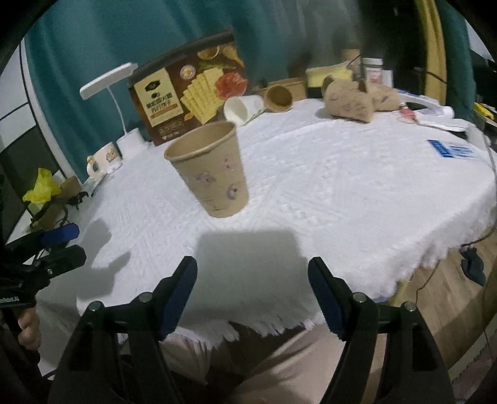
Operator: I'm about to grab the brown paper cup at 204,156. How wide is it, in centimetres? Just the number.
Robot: 5.8
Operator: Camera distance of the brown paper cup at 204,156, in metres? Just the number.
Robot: 0.146
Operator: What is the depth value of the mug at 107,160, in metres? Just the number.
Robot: 0.488
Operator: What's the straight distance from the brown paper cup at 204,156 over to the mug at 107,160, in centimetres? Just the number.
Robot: 56.9
